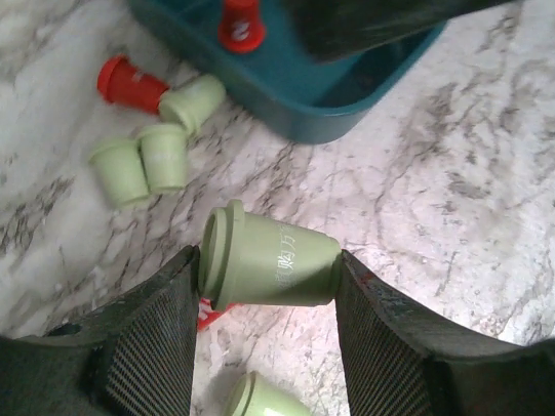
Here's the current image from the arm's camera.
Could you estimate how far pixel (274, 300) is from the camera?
0.129 metres.

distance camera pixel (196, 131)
0.280 metres.

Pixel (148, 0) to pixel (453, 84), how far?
0.241 metres.

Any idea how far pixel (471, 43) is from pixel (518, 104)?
0.066 metres.

